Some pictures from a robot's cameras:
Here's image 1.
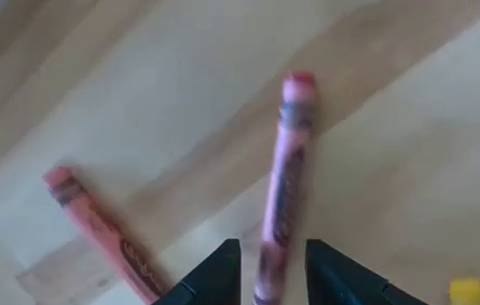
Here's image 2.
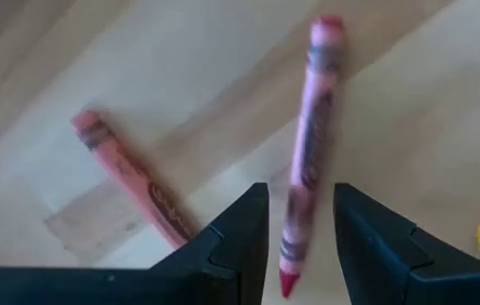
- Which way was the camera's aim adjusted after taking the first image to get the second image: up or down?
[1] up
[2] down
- [2] down
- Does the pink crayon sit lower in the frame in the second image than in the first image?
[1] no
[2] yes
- [1] no
